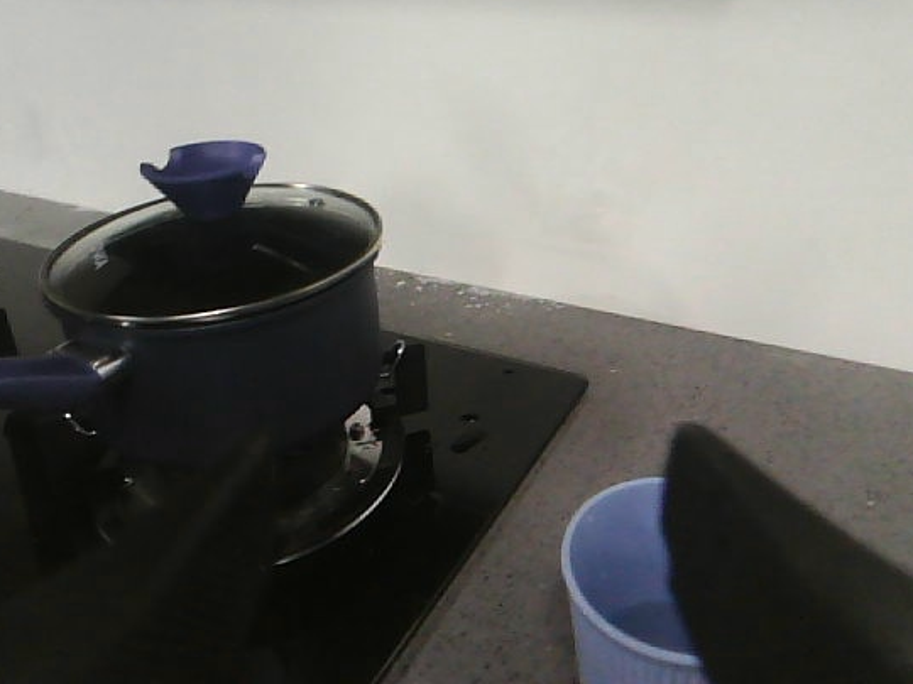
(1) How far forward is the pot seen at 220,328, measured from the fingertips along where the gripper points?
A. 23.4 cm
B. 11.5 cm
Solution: A
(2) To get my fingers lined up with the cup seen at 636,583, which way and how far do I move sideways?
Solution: right by 1.2 cm
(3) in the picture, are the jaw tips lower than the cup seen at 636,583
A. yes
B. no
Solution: B
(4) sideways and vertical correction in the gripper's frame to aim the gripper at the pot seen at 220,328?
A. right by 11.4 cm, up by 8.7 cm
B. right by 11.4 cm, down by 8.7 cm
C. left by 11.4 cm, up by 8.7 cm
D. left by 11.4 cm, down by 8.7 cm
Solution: D
